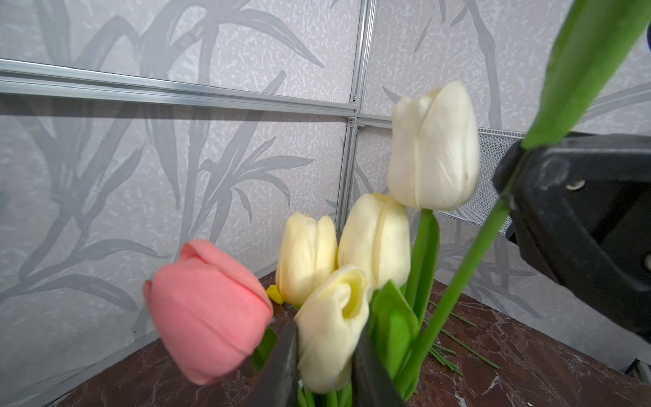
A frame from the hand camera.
### In a left-right flipped copy of this picture, which side would the pink tulip located at 215,323 be on relative to the cream tulip located at 435,144, left or right?
Right

### If the pink tulip located at 215,323 and the cream tulip located at 435,144 were packed in a box in reverse order from how the photo shows them, which side would the pink tulip located at 215,323 be on, left or right?
Right

### With pixel rows counted downward from the top edge, which has the smaller row number, the cream tulip located at 435,144 or the pink tulip located at 215,323?
The cream tulip

